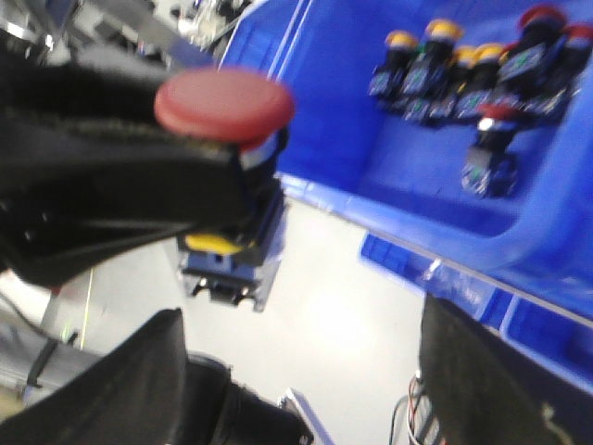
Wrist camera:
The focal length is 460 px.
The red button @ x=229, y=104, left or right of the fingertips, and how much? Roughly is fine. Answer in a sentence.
The off-center distance of the red button @ x=229, y=104 from the gripper centerline is 2 centimetres to the left.
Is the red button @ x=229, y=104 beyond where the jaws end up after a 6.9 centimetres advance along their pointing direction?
nope
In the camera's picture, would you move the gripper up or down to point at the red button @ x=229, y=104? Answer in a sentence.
Going by the hand-eye camera, the hand must shift toward the red button @ x=229, y=104 up.
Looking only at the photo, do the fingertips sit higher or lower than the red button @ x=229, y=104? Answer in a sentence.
In the photo, the fingertips appear lower than the red button @ x=229, y=104.
